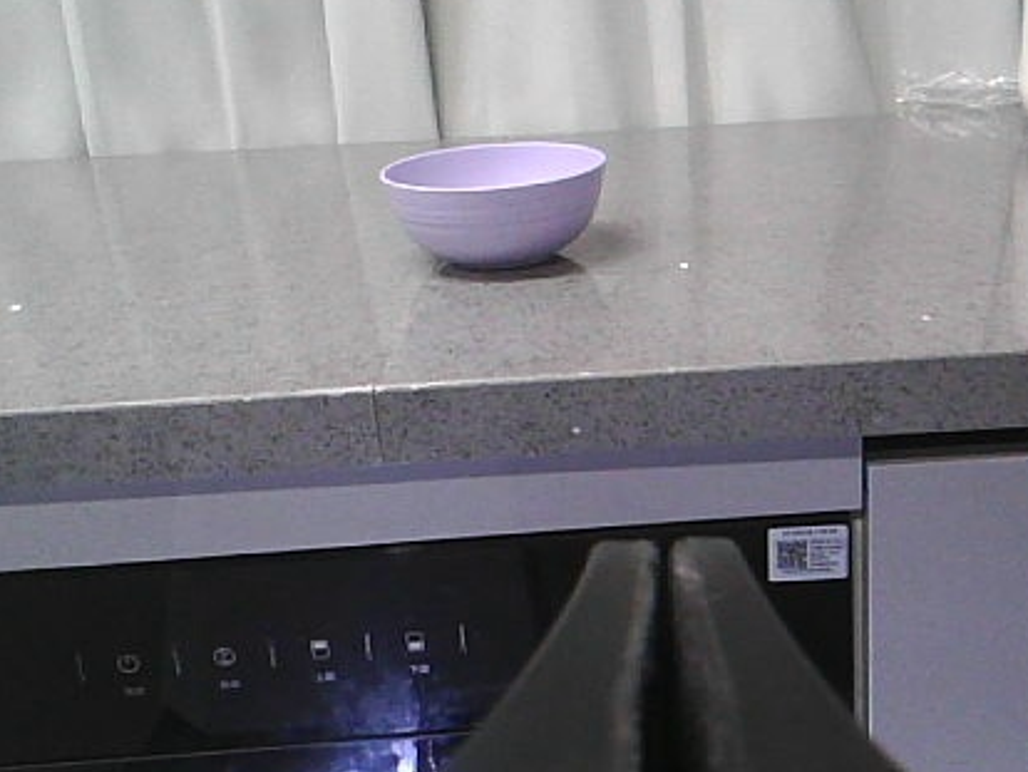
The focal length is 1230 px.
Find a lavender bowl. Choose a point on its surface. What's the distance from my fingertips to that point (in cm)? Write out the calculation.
Where the fingertips would meet: pixel (668, 630), depth ~ 12.0 cm
Lavender bowl: pixel (482, 202), depth ~ 67.6 cm
Forward = object depth - fingertip depth = 67.6 - 12.0 = 55.6 cm
Right of the fingertips ~ -10.1 cm
Down from the fingertips ~ -9.6 cm
Distance = sqrt(forward**2 + right**2 + down**2) = sqrt(55.6**2 + (-10.1)**2 + (-9.6)**2) = 57.3 cm
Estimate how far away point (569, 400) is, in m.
0.561
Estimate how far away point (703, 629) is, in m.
0.097
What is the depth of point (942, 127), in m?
1.085
